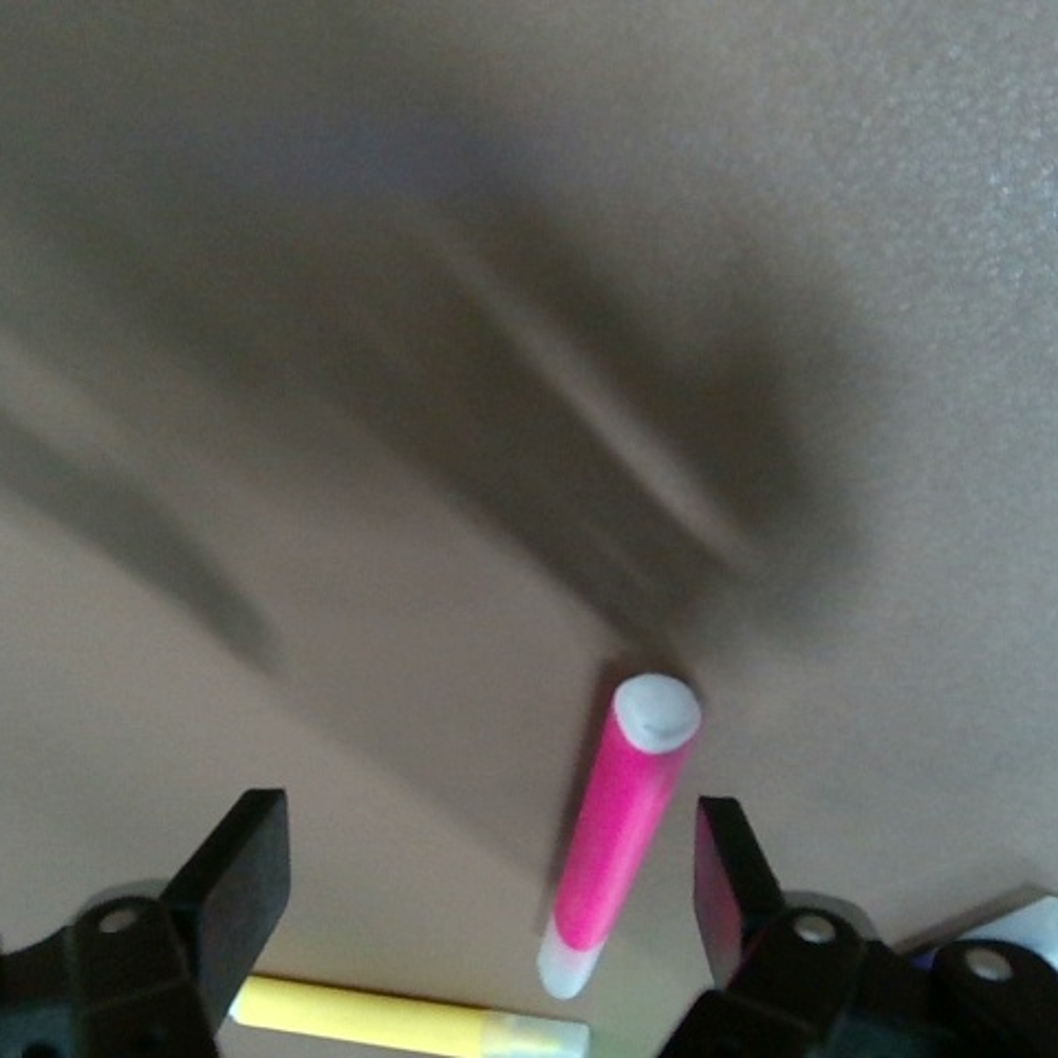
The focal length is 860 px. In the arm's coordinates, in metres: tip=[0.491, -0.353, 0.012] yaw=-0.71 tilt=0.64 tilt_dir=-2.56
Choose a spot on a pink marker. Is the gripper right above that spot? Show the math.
Pink marker: pixel (653, 721)
Spot straight below the gripper: (511, 780)
Offset right in the picture ≈ 0.028 m
Offset up in the picture ≈ 0.037 m
Picture right, in the arm's axes = (cos(yaw), sin(yaw)) = (cos(-0.71), sin(-0.71)) = (0.758, -0.652)
Picture up, in the arm's axes = (-sin(yaw), cos(yaw)) = (0.652, 0.758)
Move = offset right · picture right + offset up · picture up = 0.028 · (0.758, -0.652) + 0.037 · (0.652, 0.758) = (0.045, 0.010) m
New position = tip + move = (0.491, -0.353) + (0.045, 0.010) = (0.536, -0.343) m
Length of the move = √(0.045² + 0.010²) = 0.046 m
Lined up (within 0.02 m)? 0.046 ≥ 0.02, so no
